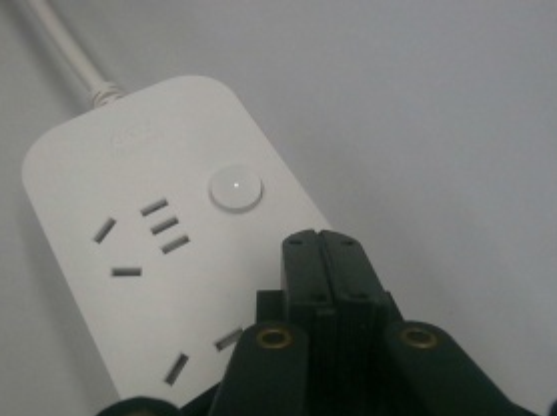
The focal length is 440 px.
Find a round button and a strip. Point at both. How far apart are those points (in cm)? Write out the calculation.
Round button: at (235, 191), depth ≈ 12.1 cm
Strip: at (149, 249), depth ≈ 11.4 cm
Difference in the image plane ≈ 2.7 cm
Depth difference = 12.1 - 11.4 = 0.7 cm
Distance = √(difference in the image plane² + depth difference²) = √(2.7² + 0.7²) = 2.8 cm
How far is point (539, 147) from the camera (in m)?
0.17
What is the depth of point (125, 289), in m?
0.11
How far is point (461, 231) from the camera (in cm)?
15.6
